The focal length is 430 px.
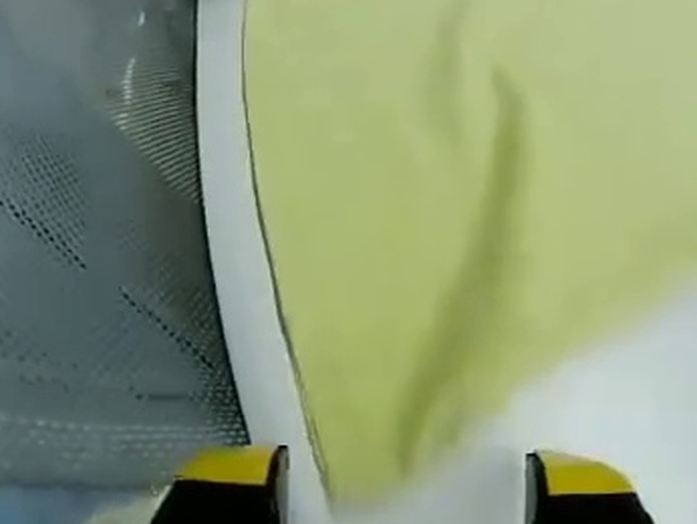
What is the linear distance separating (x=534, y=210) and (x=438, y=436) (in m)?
0.09

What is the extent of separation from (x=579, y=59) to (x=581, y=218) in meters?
0.10

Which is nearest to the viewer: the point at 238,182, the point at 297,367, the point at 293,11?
the point at 297,367

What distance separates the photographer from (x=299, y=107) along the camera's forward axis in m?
0.19

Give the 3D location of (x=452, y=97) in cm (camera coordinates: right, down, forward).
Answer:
(4.6, -7.6, 18.0)

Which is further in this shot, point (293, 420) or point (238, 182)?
point (238, 182)

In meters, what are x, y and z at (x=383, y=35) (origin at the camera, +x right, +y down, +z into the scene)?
(0.016, -0.123, 0.207)

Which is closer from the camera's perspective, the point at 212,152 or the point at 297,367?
the point at 297,367

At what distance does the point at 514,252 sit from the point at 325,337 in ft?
0.24

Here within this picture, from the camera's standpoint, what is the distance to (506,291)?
14.1 centimetres

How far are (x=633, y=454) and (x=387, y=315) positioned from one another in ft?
0.33

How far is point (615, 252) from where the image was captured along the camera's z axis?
0.14 m

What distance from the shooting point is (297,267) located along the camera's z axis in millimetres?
158

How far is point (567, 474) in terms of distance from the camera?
0.08m

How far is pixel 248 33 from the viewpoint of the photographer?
22.8cm

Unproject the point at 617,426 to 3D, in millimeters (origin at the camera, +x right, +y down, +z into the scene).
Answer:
(89, 57, 116)

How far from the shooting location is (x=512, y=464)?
0.12 meters

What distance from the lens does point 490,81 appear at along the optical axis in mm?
182

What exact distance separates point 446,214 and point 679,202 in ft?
0.35

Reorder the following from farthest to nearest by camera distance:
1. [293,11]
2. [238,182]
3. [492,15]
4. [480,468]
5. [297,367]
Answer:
[293,11] > [492,15] > [238,182] > [297,367] > [480,468]

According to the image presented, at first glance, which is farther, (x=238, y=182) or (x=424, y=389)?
(x=238, y=182)

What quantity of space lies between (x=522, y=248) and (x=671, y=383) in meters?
0.08

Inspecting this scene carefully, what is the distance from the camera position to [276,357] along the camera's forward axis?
0.15 m
